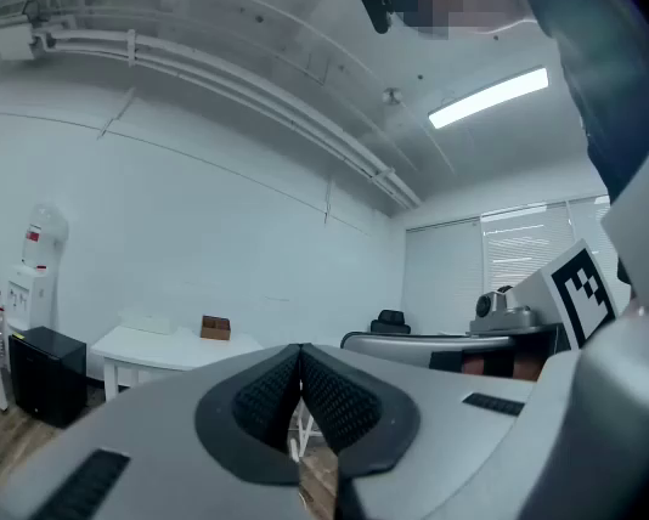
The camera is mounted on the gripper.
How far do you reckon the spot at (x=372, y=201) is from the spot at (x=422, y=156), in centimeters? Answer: 118.1
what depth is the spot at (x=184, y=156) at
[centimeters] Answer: 121.0
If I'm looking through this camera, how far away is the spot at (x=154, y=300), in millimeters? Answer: 1058
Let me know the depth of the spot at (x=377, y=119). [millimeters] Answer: 2199
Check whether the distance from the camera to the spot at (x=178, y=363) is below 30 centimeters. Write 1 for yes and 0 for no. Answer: 0
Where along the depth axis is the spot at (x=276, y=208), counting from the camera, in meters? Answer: 1.771
